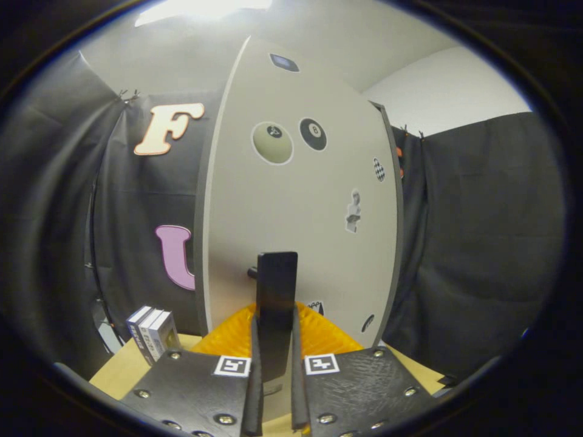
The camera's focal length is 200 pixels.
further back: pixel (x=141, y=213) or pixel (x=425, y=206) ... Pixel (x=425, y=206)
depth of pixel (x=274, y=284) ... 5.1 inches
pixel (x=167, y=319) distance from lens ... 19.1 inches
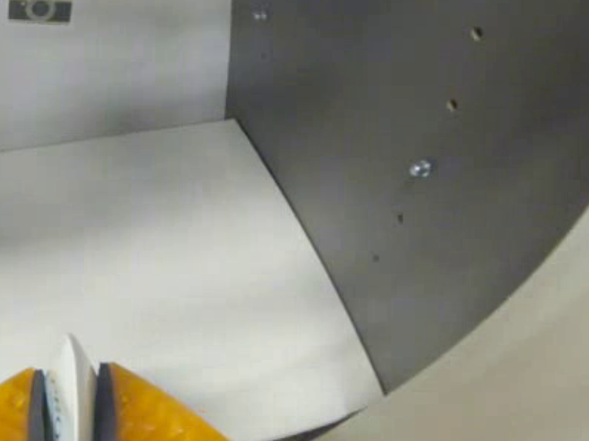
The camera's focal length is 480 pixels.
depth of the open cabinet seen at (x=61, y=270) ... 9.1 inches
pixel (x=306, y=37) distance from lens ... 9.6 inches
